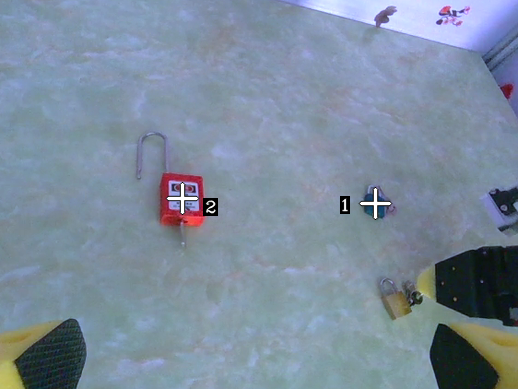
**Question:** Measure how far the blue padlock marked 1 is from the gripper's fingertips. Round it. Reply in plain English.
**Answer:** Distance from the fingertips to the blue padlock marked 1: 15 inches.

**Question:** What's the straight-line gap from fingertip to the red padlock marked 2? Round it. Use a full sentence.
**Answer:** The straight-line distance between the gripper tips and the red padlock marked 2 is 10 inches.

